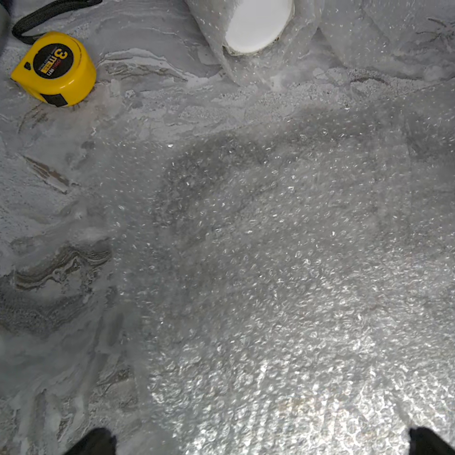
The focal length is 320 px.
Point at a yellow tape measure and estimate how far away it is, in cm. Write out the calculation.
Position in the image: (57, 72)
Opposite edges: (38, 99), (80, 42)
Span in pixels = sqrt((80 - 38)^2 + (99 - 42)^2) = 71 px
Physical span ≈ 5.9 cm
Distance = focal length * physical span / span in pixels = 320 * 5.9 / 71 = 26.6 cm
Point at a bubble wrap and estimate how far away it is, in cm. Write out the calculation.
Position in the image: (373, 304)
Opposite edges: (290, 120), (406, 426)
Span in pixels = sqrt((406 - 290)^2 + (426 - 120)^2) = 327 px
Physical span ≈ 27.8 cm
Distance = focal length * physical span / span in pixels = 320 * 27.8 / 327 = 27.2 cm
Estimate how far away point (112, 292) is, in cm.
26.8
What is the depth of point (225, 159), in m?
0.299
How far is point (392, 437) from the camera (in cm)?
25.9
